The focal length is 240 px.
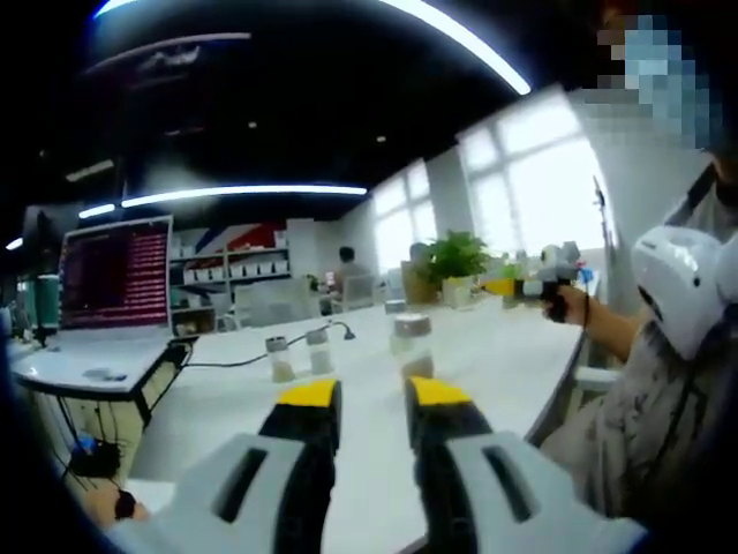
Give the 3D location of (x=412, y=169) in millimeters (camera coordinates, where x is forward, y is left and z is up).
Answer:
(3689, -618, 1720)

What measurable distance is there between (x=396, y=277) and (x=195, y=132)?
2851 millimetres

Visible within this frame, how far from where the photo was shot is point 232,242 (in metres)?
4.595

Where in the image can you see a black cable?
[233,365]

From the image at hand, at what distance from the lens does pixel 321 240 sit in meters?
5.510

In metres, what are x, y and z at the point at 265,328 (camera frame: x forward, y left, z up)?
(1.114, 0.553, -0.278)

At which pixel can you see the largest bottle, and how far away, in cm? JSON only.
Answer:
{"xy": [412, 347], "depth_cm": 33.4}

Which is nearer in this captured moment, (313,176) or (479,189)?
(479,189)

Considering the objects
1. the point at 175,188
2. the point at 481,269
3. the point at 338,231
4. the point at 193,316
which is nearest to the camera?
the point at 481,269

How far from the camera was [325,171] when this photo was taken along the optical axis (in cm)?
388.3

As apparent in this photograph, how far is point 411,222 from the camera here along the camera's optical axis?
152.50 inches

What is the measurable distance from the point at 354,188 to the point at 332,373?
430.1 centimetres

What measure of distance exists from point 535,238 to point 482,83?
186.0cm

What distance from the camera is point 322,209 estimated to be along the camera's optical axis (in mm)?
5518

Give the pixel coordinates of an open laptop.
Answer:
(115, 277)

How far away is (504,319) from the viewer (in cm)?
68.8

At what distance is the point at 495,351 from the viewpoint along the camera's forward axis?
1.466 feet

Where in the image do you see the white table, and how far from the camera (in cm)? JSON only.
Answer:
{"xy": [484, 357], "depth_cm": 42.8}

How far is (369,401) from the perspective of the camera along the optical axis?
33.4 cm

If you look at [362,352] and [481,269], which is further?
[481,269]

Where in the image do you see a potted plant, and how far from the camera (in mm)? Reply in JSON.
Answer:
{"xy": [456, 260], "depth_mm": 1124}

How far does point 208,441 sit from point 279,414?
292 millimetres
